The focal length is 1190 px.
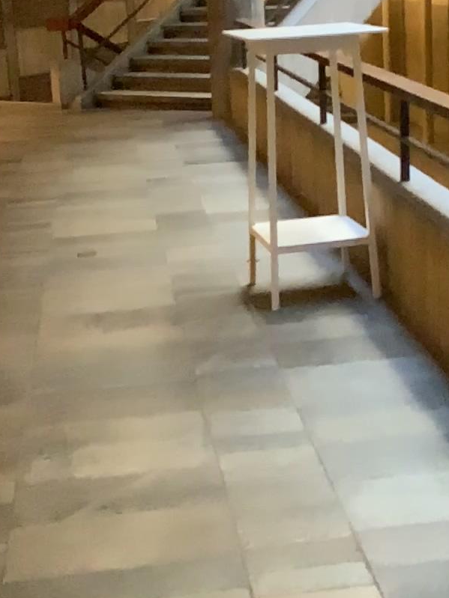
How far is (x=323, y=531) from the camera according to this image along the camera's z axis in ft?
10.5

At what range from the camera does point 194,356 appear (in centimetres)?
457

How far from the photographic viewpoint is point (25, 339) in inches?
190

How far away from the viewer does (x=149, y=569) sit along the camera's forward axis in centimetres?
306

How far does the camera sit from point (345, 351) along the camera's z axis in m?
4.57

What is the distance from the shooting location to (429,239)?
4.39 metres

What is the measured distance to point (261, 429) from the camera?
12.7 ft

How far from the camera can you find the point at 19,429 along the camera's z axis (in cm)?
398
